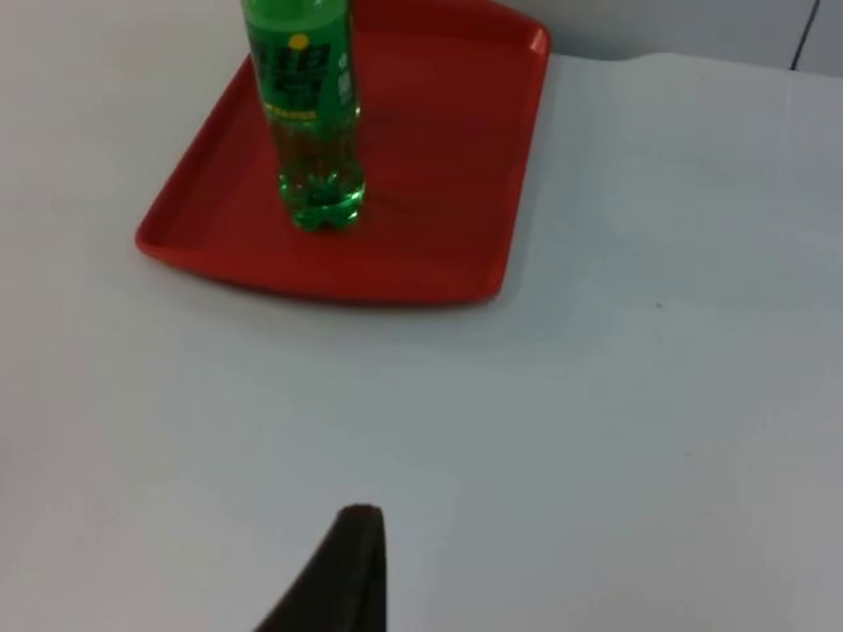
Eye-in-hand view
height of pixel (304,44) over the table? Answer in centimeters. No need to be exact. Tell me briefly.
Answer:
It's 15 cm up.
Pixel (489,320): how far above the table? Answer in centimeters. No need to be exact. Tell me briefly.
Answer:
Its height is 0 cm.
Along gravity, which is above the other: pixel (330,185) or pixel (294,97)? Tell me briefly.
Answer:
It's pixel (294,97).
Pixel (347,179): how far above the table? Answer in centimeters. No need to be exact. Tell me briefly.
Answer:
Its height is 4 cm.
